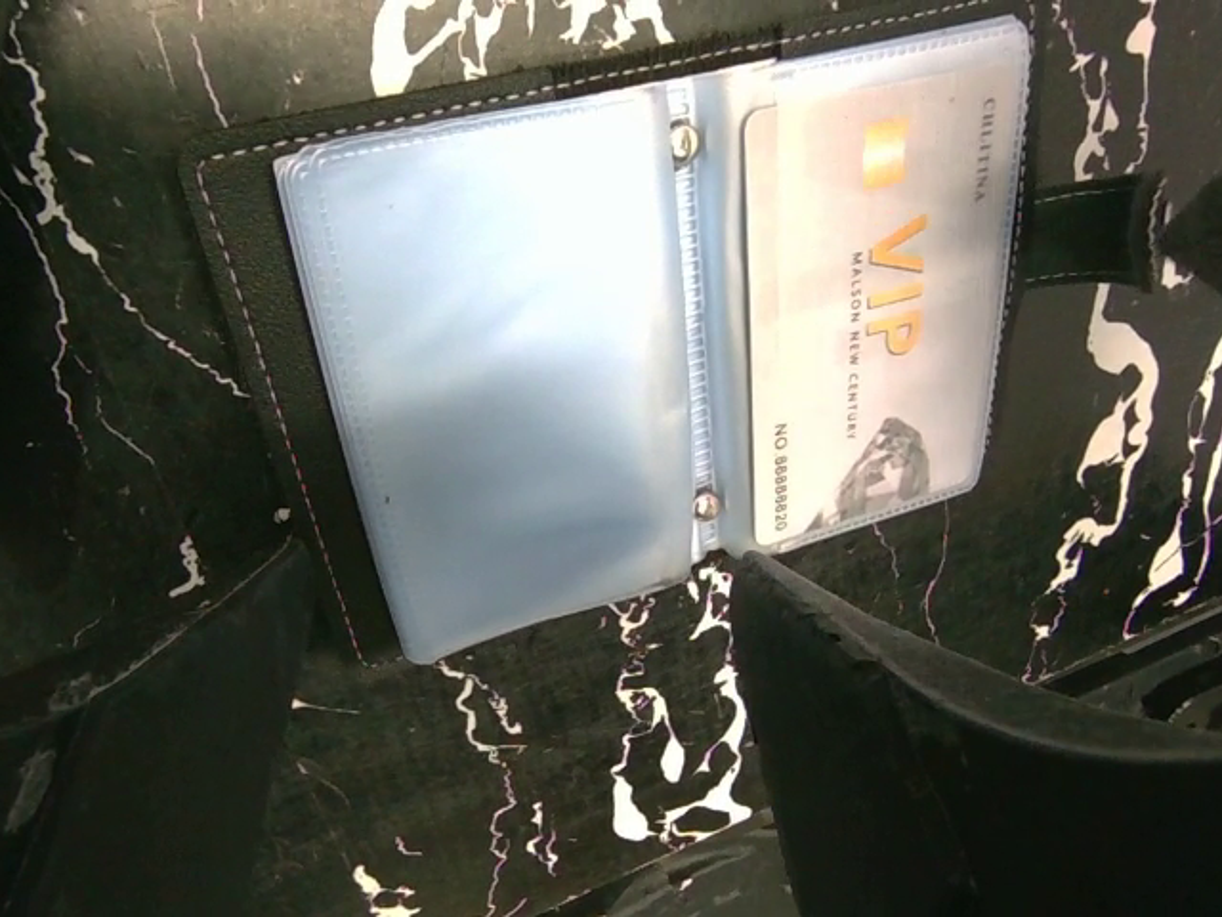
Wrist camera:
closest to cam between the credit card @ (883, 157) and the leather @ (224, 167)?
the leather
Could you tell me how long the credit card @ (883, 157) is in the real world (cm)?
approximately 9.1 cm
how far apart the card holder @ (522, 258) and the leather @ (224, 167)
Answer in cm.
approximately 4.8 cm
